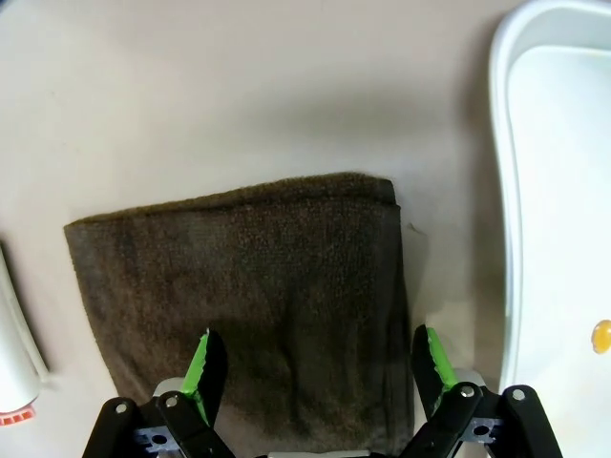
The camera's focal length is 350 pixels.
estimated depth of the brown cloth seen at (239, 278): 5.8 inches.
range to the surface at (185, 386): 4.0 inches.
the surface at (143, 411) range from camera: 3.6 inches.
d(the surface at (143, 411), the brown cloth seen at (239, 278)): 2.8 inches.
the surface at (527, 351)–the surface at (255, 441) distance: 5.8 inches.
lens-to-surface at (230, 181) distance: 5.7 inches.
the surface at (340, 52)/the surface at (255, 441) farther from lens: The surface at (255, 441).
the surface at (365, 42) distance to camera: 4.9 inches.
